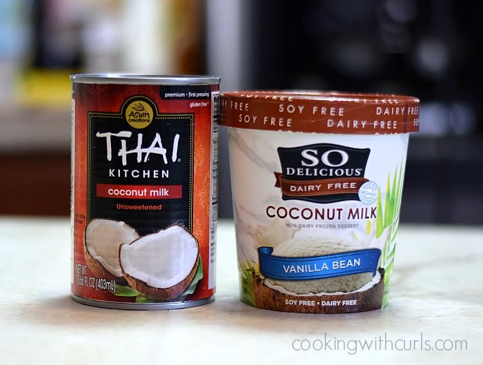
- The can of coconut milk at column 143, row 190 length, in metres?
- about 0.115 metres
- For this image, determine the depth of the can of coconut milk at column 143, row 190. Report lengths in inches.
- about 23.6 inches
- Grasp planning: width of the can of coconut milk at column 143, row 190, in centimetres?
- about 7.1 centimetres
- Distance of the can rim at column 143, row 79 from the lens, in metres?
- about 0.593 metres
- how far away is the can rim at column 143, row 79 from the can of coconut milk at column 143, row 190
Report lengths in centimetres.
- about 5.4 centimetres
